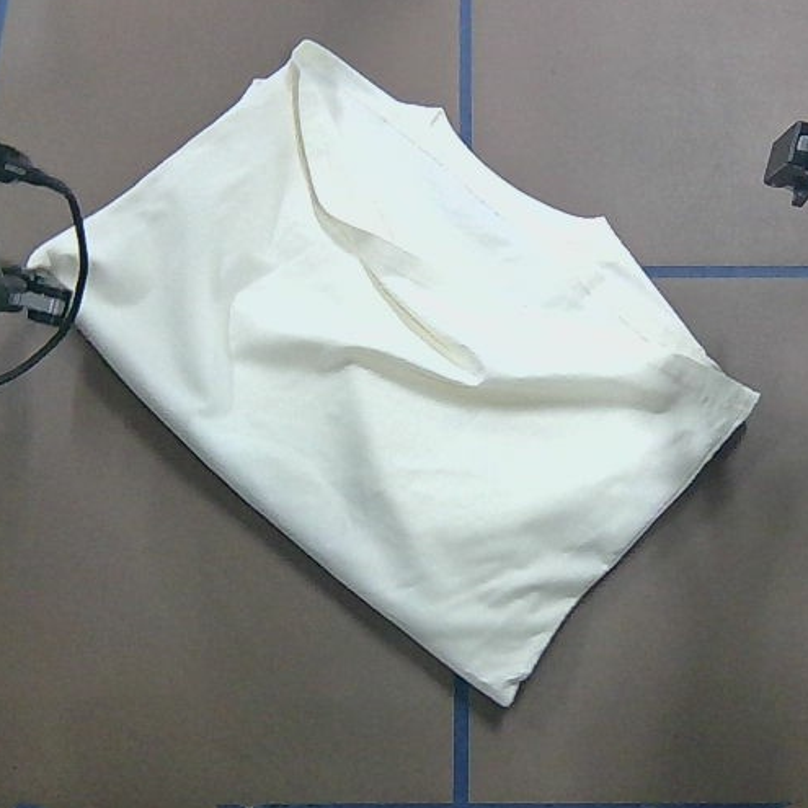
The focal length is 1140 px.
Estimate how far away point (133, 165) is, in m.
0.931
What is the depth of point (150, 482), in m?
0.834
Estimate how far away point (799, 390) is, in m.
0.864
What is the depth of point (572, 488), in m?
0.806
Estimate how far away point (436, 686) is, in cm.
78.7
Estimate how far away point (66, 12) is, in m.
0.977
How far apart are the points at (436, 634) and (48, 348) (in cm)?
37.0
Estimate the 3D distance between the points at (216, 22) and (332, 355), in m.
0.340
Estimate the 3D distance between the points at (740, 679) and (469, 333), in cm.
31.6
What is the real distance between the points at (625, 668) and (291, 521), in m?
0.257
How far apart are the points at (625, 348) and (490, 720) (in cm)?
28.7
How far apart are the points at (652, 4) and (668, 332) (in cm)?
31.9
